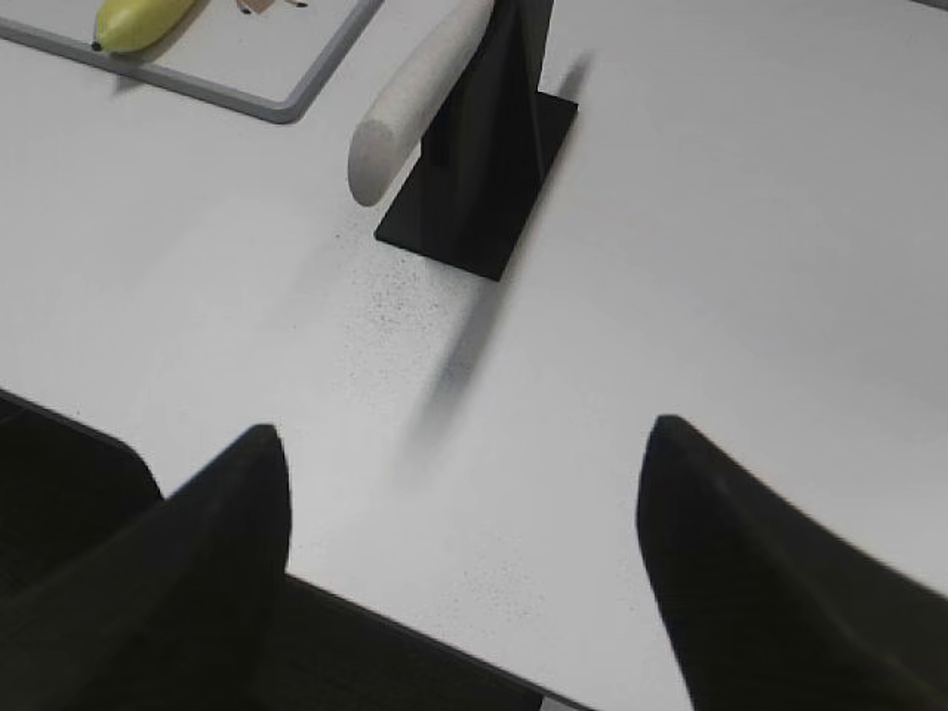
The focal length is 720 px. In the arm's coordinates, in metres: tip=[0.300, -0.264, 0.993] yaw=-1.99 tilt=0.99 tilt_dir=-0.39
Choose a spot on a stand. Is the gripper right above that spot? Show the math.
Stand: pixel (482, 147)
Going straight down, the gripper lands at: (483, 667)
Gap right in the picture ≈ 0.004 m
Gap up in the picture ≈ 0.241 m
Picture right, in the arm's axes = (cos(yaw), sin(yaw)) = (cos(-1.99), sin(-1.99)) = (-0.407, -0.913)
Picture up, in the arm's axes = (-sin(yaw), cos(yaw)) = (0.913, -0.407)
Move = gap right × picture right + gap up × picture up = 0.004 × (-0.407, -0.913) + 0.241 × (0.913, -0.407) = (0.218, -0.102) m
Target = tip + move = (0.300, -0.264) + (0.218, -0.102) = (0.518, -0.366) m
Distance to move = √(0.218² + (-0.102)²) = 0.241 m
Lined up (within 0.02 m)? 0.241 ≥ 0.02, so no
